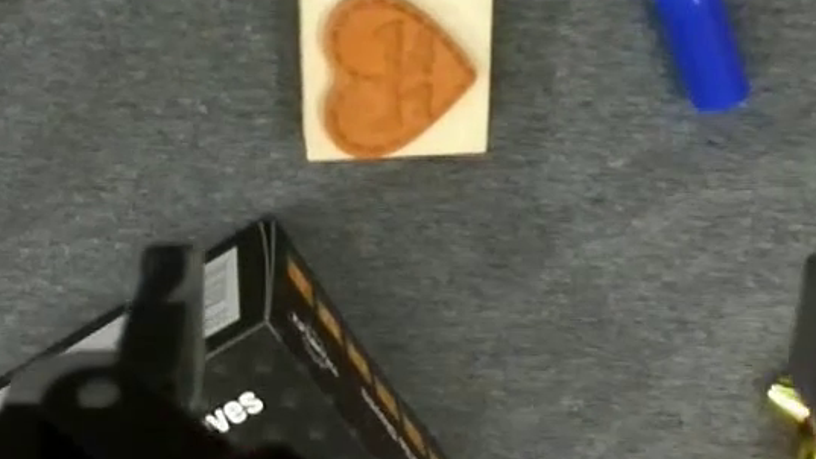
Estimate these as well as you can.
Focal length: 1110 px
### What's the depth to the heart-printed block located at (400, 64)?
It's roughly 12.0 in from the lens.

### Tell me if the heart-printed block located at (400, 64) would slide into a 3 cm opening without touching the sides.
Nope

